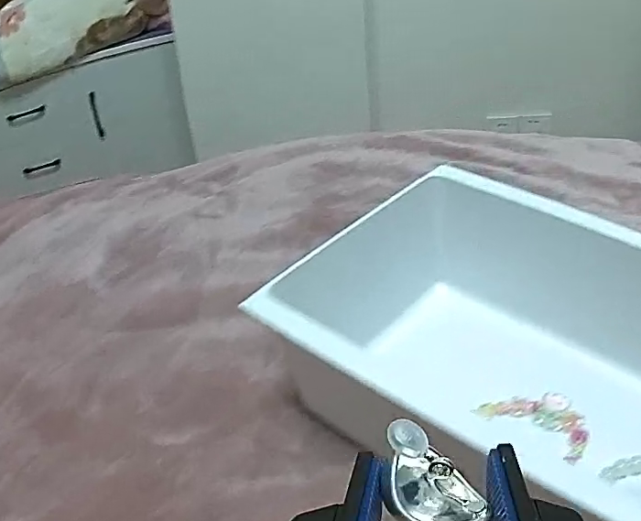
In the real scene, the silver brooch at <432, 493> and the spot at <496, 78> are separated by 49 inches, point to point.
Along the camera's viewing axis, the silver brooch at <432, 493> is 4 inches out.
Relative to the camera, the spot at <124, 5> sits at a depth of 50 inches.
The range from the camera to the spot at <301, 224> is 20 inches.
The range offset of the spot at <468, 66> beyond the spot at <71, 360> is 31 inches.
